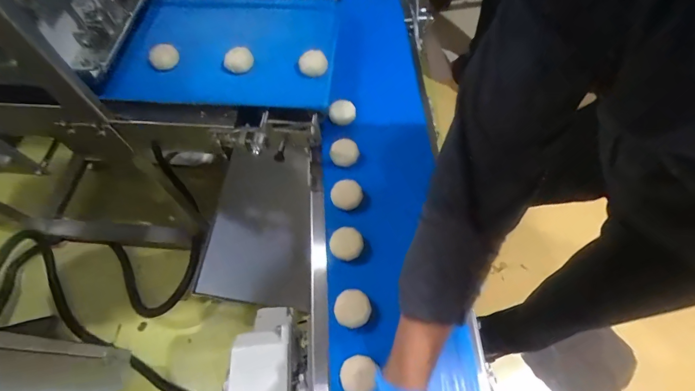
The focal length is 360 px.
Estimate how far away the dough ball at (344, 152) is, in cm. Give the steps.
Opposite edges: (329, 153), (360, 153)
Actual size ~ 5.5 cm
Size in pixels = 360 - 329 = 31 px
Depth = focal length * actual size / size in pixels = 360 * 5.5 / 31 = 63.9 cm
